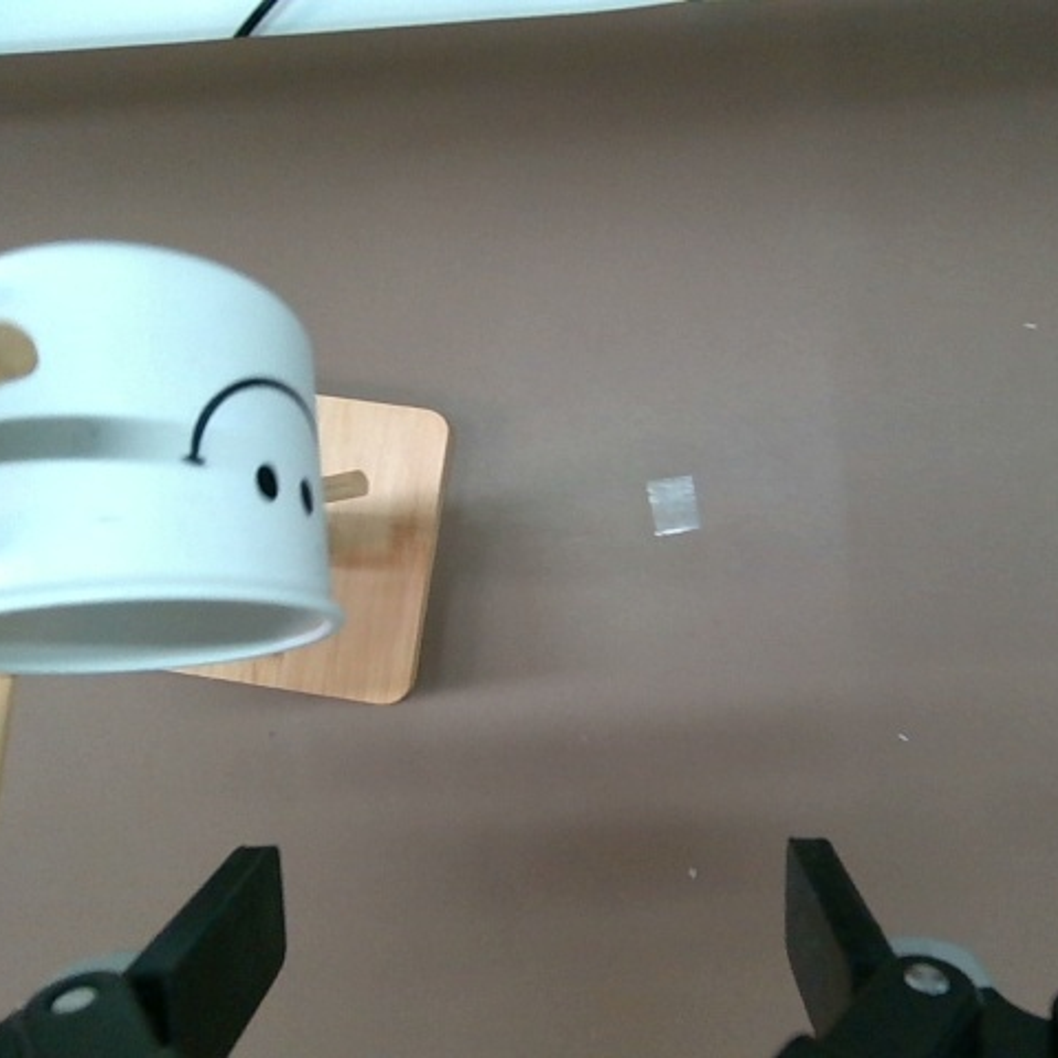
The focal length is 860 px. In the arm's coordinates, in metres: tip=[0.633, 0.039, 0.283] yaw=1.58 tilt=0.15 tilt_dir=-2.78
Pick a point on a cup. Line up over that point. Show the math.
Cup: at (111, 463)
Spot straight below the gripper: (604, 680)
Error right in the image: about -0.082 m
Error up in the image: about 0.078 m
Image right, in the arm's axes = (cos(yaw), sin(yaw)) = (cos(1.58), sin(1.58)) = (-0.009, 1.000)
Image up, in the arm's axes = (-sin(yaw), cos(yaw)) = (-1.000, -0.009)
Move = error right * image right + error up * image up = -0.082 * (-0.009, 1.000) + 0.078 * (-1.000, -0.009) = (-0.077, -0.083) m
Goal = tip + move = (0.633, 0.039) + (-0.077, -0.083) = (0.556, -0.044) m
Length of the move = sqrt((-0.077)^2 + (-0.083)^2) = 0.113 m
Lined up already (within 0.02 m)? 0.113 >= 0.02, so no
